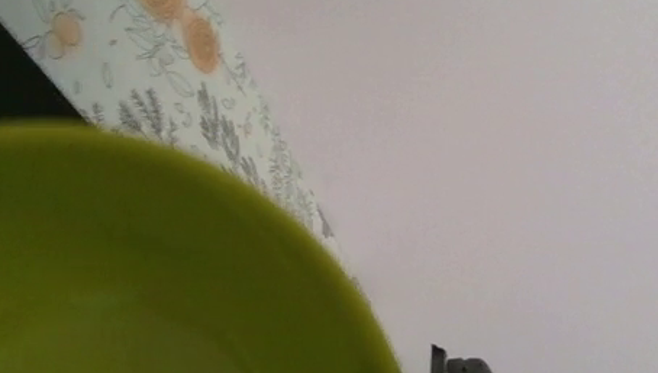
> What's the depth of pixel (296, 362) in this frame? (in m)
Roughly 0.139 metres from the viewpoint.
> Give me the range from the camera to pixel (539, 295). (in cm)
45.4 centimetres from the camera.
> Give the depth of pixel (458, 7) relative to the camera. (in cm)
Depth: 29.6 centimetres.
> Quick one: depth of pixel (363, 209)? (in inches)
It's roughly 17.0 inches from the lens.
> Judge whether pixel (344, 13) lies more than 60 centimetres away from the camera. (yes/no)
no
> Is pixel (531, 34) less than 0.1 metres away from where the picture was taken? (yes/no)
no
